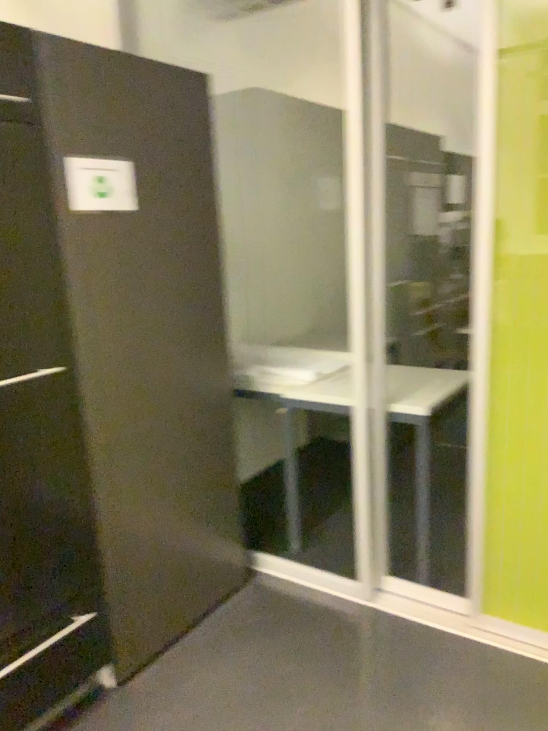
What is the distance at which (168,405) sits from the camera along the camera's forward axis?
79.3 inches

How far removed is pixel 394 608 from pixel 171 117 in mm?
1872

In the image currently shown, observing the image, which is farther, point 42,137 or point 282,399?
point 282,399

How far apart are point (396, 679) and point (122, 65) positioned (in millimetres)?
2008

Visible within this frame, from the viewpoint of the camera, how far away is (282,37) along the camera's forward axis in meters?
3.04

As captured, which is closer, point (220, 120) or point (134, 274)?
point (134, 274)

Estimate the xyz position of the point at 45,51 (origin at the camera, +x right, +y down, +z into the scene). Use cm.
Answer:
(-56, -76, 152)

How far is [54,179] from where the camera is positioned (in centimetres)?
157

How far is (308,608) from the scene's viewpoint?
225 cm

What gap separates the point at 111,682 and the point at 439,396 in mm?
1460

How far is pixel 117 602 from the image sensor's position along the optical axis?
1817 mm

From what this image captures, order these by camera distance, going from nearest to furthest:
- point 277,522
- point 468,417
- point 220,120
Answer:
point 468,417, point 277,522, point 220,120

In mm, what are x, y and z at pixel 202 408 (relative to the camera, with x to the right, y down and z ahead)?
(-249, 180, 2170)

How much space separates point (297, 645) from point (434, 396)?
1.00 metres

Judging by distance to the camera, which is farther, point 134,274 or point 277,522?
point 277,522

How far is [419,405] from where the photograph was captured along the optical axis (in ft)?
7.26

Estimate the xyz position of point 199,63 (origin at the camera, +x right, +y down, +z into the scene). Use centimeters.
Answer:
(-33, -131, 273)

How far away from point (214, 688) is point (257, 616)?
36 centimetres

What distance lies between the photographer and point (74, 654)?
5.89 feet

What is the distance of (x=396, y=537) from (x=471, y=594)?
1.65ft

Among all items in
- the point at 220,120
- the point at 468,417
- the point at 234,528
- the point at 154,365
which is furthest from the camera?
the point at 220,120

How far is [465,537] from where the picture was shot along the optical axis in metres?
2.11

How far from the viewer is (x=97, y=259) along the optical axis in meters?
1.72
